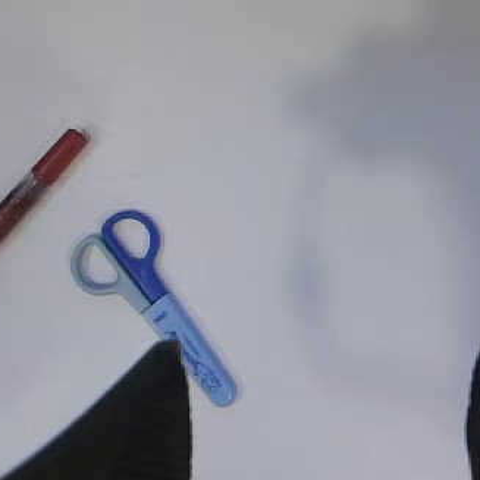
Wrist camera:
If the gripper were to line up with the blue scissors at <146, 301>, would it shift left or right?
left
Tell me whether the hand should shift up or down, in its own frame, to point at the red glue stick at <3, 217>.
down
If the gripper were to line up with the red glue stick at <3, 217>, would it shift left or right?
left
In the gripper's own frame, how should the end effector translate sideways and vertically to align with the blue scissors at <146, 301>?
left by 3.7 inches, down by 5.5 inches
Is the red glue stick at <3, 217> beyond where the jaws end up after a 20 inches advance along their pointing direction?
no
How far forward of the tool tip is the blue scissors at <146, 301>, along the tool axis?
9.6 inches
